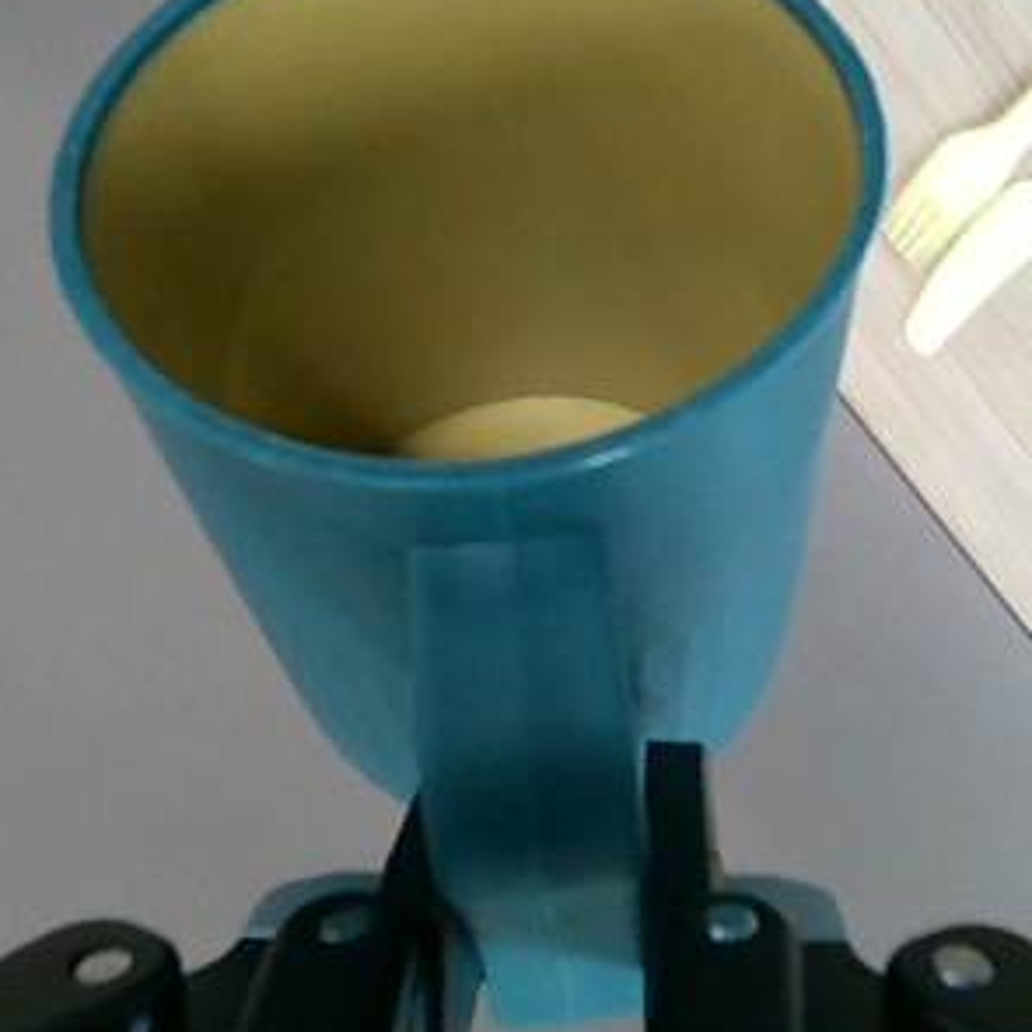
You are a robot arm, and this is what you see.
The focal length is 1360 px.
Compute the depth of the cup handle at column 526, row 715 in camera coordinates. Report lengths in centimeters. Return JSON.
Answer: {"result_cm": 11.4}
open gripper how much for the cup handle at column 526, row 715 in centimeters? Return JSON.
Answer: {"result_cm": 1.9}
